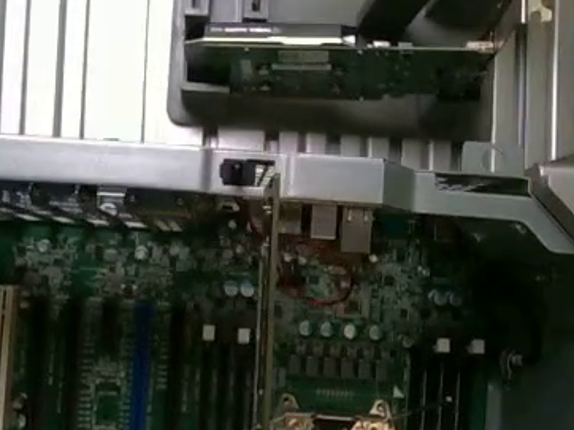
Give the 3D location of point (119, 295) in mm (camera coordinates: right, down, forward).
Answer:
(-101, 49, 365)

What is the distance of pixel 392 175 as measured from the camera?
23.9 cm

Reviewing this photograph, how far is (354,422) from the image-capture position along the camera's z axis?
37.4 cm

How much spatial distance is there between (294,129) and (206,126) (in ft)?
0.18

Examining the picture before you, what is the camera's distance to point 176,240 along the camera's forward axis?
374 mm

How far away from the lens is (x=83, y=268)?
0.36 m

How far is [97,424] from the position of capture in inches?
14.01

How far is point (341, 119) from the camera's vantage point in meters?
0.41

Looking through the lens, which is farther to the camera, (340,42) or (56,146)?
(340,42)

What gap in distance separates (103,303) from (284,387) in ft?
0.39

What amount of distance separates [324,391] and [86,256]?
0.17 meters

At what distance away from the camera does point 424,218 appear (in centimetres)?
38.3

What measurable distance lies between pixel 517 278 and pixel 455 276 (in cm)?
4.0

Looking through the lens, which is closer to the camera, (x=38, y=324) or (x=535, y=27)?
(x=38, y=324)

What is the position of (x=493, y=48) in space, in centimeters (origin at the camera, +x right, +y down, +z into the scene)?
(10.2, -8.2, 33.0)

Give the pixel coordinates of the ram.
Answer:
(268, 324)

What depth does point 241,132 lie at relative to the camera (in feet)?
1.33

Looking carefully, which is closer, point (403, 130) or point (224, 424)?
point (224, 424)
